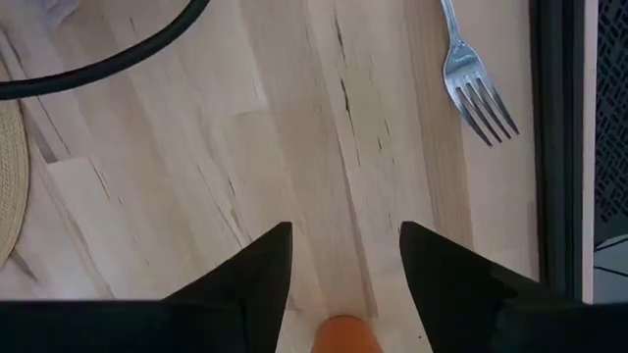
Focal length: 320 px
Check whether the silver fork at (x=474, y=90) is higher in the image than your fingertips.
Yes.
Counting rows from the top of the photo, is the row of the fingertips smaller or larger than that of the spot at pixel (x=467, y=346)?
The row number is smaller for the fingertips.
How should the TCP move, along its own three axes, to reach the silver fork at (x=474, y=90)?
The fingertips will meet the silver fork at (x=474, y=90) after a gripper-frame move of 3.9 inches right, 1.4 inches up and 5.2 inches forward.
